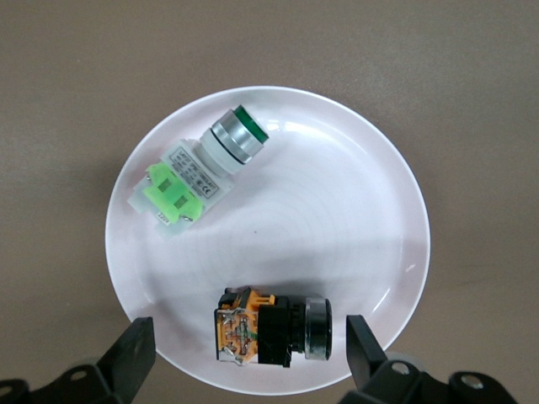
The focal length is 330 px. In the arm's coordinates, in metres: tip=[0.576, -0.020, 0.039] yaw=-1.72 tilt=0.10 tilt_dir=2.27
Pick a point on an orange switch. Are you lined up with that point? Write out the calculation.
Orange switch: at (269, 326)
Going straight down, the gripper lands at: (258, 283)
Offset right in the picture ≈ 0.008 m
Offset up in the picture ≈ -0.014 m
Picture right, in the arm's axes = (cos(yaw), sin(yaw)) = (cos(-1.72), sin(-1.72)) = (-0.149, -0.989)
Picture up, in the arm's axes = (-sin(yaw), cos(yaw)) = (0.989, -0.149)
Move = offset right × picture right + offset up × picture up = 0.008 × (-0.149, -0.989) + (-0.014) × (0.989, -0.149) = (-0.015, -0.006) m
Goal = tip + move = (0.576, -0.020) + (-0.015, -0.006) = (0.561, -0.026) m
Distance to move = √((-0.015)² + (-0.006)²) = 0.016 m
Lined up (within 0.02 m)? 0.016 < 0.02, so yes
